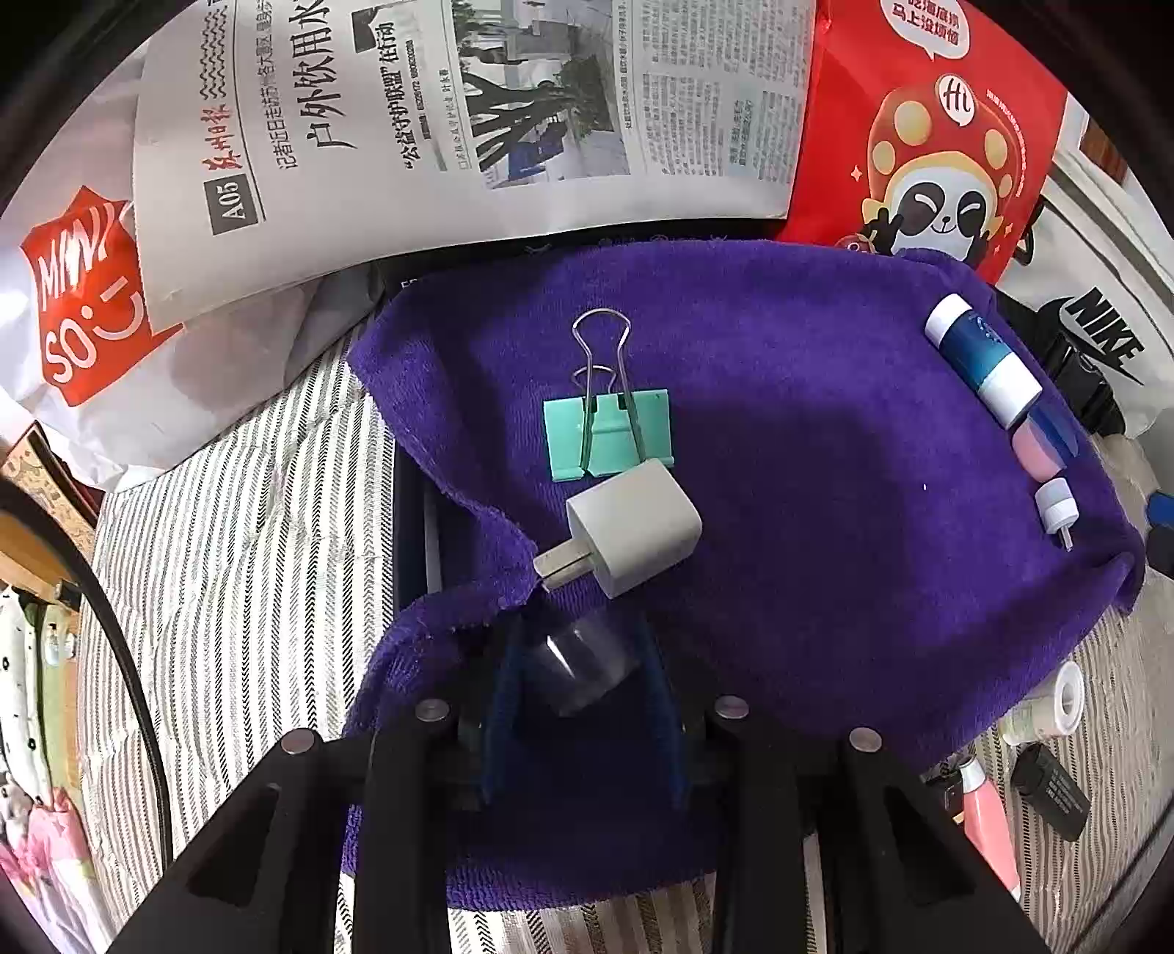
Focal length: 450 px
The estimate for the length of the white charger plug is 44 millimetres.
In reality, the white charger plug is 30 millimetres wide.
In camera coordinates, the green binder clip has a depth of 144 millimetres.
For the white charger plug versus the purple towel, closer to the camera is the white charger plug.
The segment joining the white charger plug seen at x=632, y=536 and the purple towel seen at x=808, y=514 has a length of 72 millimetres.
